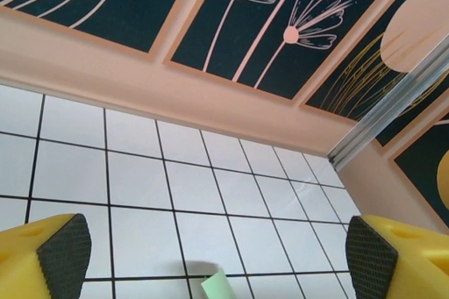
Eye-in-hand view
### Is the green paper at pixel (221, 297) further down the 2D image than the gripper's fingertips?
Yes.

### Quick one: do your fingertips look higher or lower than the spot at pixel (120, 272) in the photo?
The fingertips are higher in the photo.

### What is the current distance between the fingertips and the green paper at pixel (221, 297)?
It's 39.7 cm.

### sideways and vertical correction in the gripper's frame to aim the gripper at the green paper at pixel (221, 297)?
It's 0.8 cm to the right and 33.6 cm down.

